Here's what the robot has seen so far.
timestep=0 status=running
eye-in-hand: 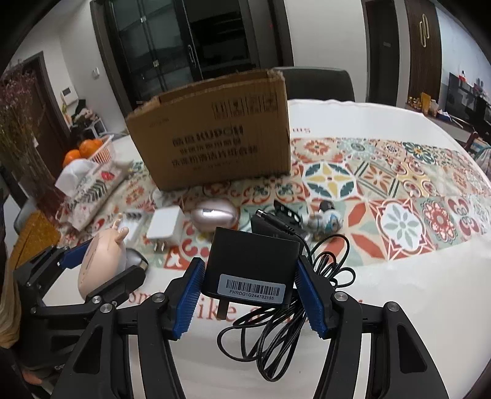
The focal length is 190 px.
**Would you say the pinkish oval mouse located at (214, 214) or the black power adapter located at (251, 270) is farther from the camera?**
the pinkish oval mouse

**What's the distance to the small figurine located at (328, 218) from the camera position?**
19.6 centimetres

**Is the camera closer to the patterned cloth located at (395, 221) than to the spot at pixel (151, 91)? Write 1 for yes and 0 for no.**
1

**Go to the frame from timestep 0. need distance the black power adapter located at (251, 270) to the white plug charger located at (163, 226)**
17.5 centimetres

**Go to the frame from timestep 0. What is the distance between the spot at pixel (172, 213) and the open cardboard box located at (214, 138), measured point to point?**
11.7 centimetres

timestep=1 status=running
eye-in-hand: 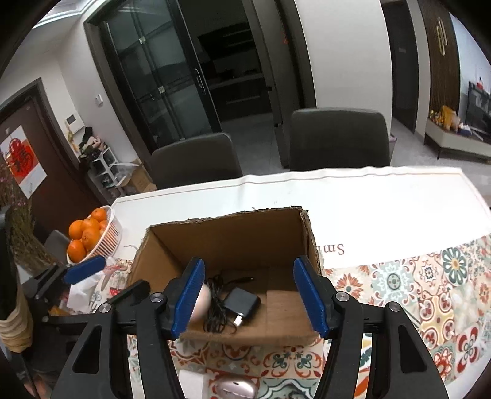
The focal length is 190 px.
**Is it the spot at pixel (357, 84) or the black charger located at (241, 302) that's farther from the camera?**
the spot at pixel (357, 84)

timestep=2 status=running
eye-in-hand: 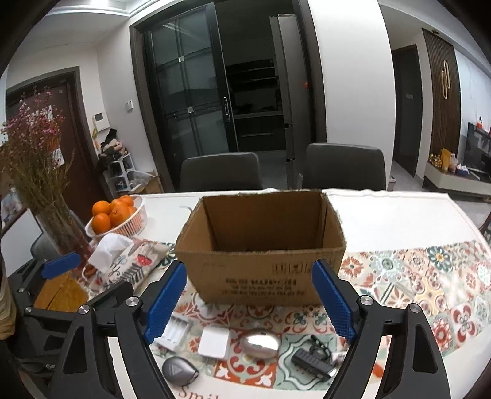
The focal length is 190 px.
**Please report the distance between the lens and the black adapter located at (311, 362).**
18.8 centimetres

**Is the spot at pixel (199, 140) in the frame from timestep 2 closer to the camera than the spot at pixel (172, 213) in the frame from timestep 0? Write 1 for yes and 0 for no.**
0

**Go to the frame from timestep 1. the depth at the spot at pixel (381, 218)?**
33.6 centimetres

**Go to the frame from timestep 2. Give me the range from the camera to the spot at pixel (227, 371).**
21.0 centimetres

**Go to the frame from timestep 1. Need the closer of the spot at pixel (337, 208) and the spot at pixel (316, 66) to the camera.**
the spot at pixel (337, 208)

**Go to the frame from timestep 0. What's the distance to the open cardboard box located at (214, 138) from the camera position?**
23.3 centimetres

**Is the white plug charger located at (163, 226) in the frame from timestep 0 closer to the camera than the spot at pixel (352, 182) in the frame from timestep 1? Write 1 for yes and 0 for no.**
1

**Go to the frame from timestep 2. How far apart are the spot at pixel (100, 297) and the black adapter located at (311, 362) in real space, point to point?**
25.9 centimetres

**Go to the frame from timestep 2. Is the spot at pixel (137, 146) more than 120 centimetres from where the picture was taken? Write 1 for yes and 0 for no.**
1

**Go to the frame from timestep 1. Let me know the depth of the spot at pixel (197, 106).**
125.5 centimetres

